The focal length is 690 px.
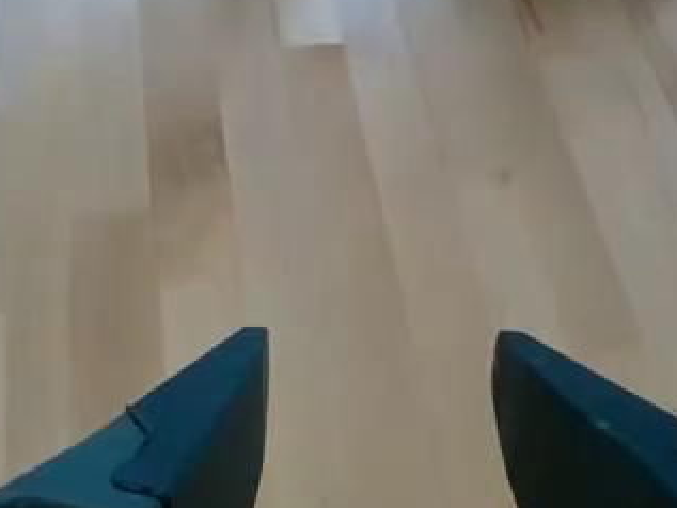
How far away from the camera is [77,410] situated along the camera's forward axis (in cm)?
36.4

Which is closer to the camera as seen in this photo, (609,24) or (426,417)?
(426,417)

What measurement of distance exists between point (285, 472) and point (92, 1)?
355mm

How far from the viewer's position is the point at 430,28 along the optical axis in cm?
52.2

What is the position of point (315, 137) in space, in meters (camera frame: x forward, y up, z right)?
(0.462, 0.078, -0.016)

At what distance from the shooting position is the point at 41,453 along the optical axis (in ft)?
1.153

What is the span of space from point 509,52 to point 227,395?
496 mm

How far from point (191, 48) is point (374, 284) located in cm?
21.6

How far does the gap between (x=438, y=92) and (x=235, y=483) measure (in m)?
0.444

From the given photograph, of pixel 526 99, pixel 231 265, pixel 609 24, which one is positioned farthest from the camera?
pixel 609 24

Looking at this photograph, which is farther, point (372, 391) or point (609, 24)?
point (609, 24)

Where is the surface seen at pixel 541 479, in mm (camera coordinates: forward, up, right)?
(88, -28, 25)

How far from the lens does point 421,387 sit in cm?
39.5

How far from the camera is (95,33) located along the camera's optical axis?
477mm

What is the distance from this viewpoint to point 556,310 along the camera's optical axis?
42.9 cm

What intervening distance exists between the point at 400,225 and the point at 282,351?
0.369 ft

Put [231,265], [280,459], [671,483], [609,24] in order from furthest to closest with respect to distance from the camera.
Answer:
[609,24]
[231,265]
[280,459]
[671,483]

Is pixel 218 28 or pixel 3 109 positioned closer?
pixel 3 109

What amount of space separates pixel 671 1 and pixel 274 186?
385mm

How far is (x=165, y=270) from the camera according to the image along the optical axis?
1.331ft

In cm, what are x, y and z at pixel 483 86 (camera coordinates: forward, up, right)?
(50.4, 12.2, 10.5)

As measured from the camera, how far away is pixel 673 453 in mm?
68

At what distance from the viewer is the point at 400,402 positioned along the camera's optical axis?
15.35 inches
